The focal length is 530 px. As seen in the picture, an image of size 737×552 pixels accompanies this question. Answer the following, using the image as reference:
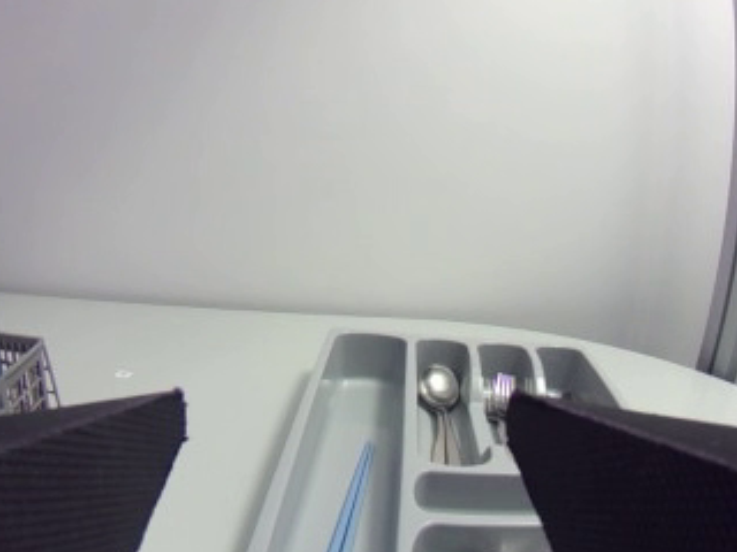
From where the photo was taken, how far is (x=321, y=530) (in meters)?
0.328

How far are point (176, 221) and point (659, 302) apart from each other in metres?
0.846

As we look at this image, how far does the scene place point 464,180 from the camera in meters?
0.785

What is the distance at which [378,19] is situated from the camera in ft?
2.350

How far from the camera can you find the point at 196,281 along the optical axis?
2.622 feet

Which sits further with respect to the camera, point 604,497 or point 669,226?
point 669,226

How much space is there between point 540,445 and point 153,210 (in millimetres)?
778

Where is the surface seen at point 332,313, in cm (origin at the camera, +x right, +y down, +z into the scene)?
(-5.6, 6.0, 82.6)

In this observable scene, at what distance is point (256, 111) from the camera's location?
740 mm

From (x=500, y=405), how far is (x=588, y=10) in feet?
2.124

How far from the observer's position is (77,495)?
6.6 cm

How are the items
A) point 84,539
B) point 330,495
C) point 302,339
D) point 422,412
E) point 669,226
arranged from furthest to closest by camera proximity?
point 669,226 → point 302,339 → point 422,412 → point 330,495 → point 84,539

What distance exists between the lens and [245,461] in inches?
15.88

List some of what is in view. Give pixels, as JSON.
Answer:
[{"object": "organizer", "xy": [302, 484]}]

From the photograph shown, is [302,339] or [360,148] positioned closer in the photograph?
[302,339]

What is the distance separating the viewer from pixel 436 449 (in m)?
0.435

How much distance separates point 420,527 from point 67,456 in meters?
0.261

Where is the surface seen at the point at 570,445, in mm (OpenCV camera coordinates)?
(36, 30, 86)
